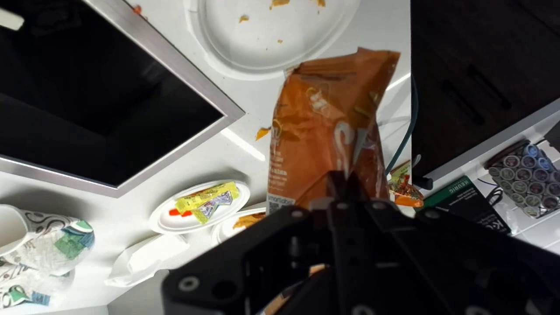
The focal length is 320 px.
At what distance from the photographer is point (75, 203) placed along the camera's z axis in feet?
1.186

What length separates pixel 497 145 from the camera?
3.636 feet

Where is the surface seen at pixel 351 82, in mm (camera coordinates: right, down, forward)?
(34, -37, 157)

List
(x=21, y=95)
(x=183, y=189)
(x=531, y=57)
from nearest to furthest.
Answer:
1. (x=21, y=95)
2. (x=183, y=189)
3. (x=531, y=57)

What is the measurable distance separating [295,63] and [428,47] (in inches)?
45.78

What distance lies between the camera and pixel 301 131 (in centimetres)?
16.7

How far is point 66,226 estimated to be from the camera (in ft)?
1.091

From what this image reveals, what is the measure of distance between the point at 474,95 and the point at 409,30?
979 millimetres

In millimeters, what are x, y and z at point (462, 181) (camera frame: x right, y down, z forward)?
(721, 91, 1287)

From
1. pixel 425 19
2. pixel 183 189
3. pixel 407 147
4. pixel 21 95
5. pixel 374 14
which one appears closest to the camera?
pixel 21 95

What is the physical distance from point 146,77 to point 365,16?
0.209 metres

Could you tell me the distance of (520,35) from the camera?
1.147m

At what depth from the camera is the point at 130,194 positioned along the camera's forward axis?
392 mm

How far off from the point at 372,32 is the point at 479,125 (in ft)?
3.279

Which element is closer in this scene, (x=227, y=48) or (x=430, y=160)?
(x=227, y=48)

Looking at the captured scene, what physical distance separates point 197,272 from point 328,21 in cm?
25.8

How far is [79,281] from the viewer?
0.546m

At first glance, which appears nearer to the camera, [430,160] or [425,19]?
[430,160]

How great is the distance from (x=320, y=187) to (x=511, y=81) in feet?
4.184

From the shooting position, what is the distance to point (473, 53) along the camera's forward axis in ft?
3.927

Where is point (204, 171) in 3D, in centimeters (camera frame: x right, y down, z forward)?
(-10.2, 1.6, 42.0)

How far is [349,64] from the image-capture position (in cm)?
16.3

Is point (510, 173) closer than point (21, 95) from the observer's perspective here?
No
